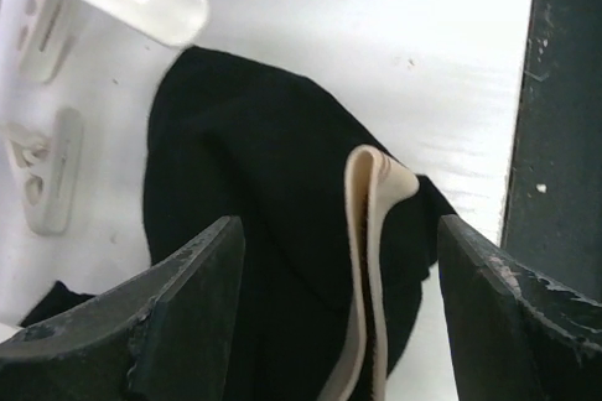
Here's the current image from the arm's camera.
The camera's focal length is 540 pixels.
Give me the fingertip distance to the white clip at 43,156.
approximately 15.6 cm

